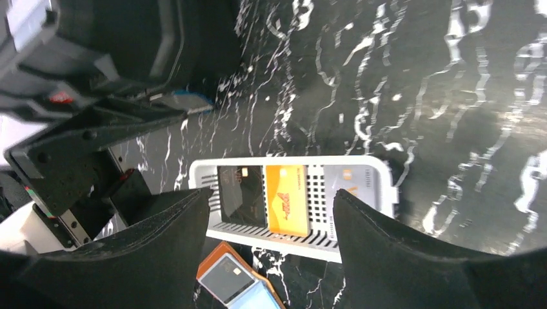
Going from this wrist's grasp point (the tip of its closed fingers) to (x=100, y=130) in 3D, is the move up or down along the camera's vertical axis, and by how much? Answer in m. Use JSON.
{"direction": "up", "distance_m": 0.040}

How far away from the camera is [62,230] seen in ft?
0.74

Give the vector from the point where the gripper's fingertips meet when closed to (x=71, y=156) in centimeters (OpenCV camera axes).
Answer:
(-15.0, -2.0, 5.9)

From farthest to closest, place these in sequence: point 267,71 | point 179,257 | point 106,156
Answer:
point 267,71, point 106,156, point 179,257

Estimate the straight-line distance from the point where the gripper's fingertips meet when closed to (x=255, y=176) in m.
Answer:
0.23

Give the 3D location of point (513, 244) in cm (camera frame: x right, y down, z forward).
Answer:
(20.0, 7.3, 23.1)

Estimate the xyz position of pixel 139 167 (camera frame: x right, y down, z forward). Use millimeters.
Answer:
(-268, 19, 553)

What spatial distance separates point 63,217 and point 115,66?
0.14 meters

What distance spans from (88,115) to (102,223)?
10.4cm

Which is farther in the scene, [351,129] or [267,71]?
[267,71]

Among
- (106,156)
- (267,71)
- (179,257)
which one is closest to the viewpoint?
(179,257)

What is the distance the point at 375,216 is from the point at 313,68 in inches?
9.80

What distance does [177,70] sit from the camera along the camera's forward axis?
0.29 metres

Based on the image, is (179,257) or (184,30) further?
(184,30)

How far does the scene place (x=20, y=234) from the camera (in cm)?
18.7

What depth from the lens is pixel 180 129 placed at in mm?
465

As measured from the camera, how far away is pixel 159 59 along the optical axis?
0.28m

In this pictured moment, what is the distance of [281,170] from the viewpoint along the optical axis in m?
0.34

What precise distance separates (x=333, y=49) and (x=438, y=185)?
17.4cm

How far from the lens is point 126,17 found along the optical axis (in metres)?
0.24

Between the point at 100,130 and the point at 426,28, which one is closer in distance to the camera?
the point at 100,130

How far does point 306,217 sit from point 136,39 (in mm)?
252

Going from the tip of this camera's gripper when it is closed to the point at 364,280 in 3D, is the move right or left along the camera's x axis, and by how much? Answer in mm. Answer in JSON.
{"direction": "right", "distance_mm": 33}

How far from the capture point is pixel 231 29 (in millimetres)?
362

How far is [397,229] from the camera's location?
3.51 inches

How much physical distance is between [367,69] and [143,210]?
279 mm

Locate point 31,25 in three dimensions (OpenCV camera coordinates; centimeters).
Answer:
(-20.8, -11.4, 23.8)
